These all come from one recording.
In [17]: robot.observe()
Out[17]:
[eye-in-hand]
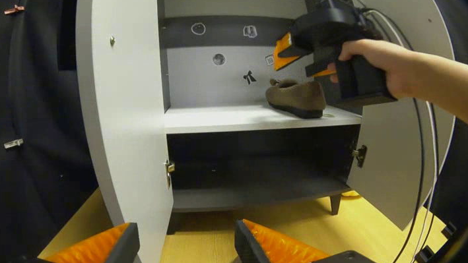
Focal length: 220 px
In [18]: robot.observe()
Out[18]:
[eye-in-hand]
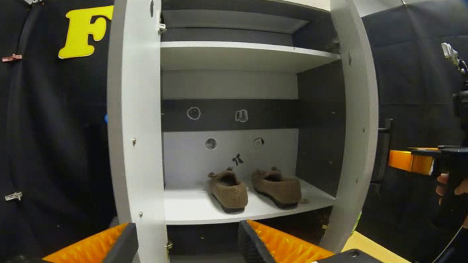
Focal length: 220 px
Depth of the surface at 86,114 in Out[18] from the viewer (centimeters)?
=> ~77cm
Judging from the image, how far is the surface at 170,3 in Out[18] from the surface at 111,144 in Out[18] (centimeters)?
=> ~49cm
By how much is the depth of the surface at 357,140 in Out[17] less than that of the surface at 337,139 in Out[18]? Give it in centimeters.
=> 9cm
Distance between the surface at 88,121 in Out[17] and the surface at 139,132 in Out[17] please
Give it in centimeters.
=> ~10cm
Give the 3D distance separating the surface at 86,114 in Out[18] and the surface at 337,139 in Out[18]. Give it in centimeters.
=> ~98cm
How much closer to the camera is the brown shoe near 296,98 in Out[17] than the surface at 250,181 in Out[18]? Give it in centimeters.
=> 29cm
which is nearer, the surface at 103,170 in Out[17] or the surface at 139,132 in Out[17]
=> the surface at 103,170 in Out[17]
